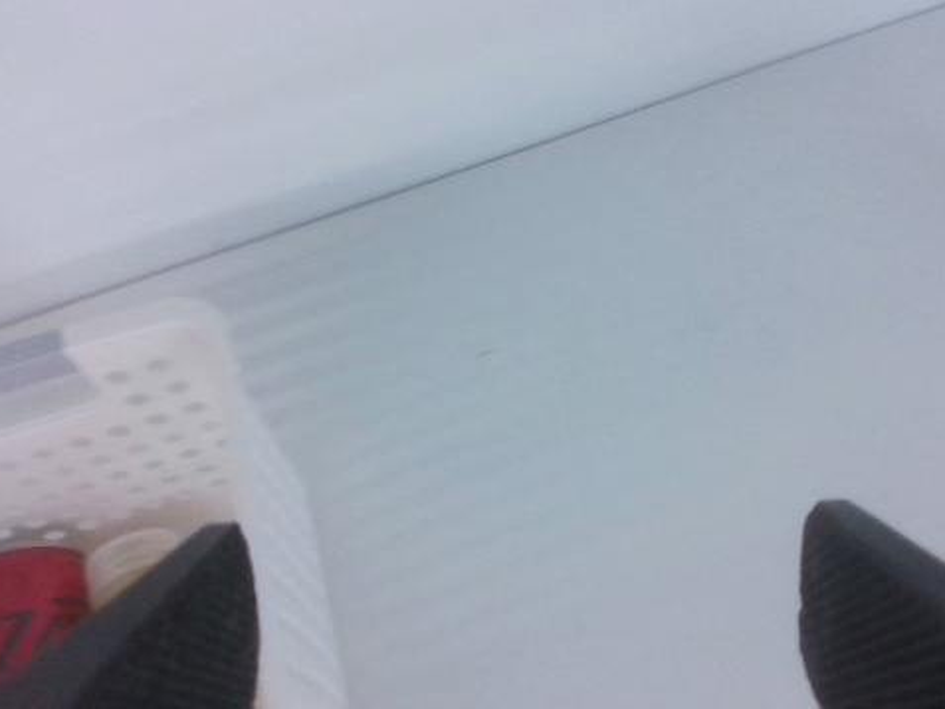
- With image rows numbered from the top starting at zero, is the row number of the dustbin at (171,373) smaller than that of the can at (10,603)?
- Yes.
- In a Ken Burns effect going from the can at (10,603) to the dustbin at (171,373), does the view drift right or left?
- Right.
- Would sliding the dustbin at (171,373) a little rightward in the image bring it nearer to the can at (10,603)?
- No.
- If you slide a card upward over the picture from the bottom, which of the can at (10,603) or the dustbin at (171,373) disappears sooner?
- The can.
